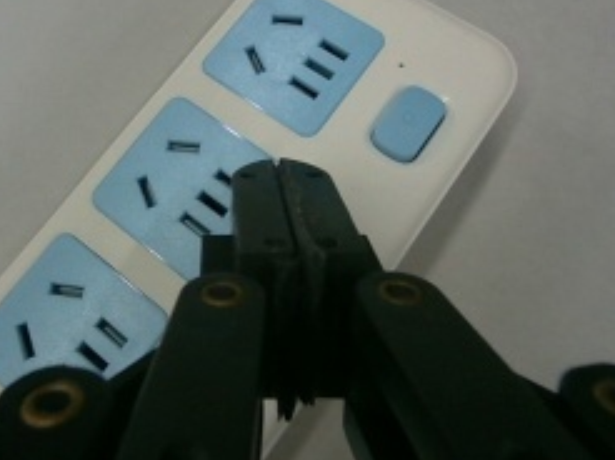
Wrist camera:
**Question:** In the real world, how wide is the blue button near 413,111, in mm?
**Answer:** 12 mm

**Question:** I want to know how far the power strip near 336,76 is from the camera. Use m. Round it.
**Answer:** 0.13 m

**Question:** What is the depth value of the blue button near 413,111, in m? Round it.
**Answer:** 0.13 m

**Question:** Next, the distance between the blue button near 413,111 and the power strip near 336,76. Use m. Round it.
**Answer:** 0.02 m

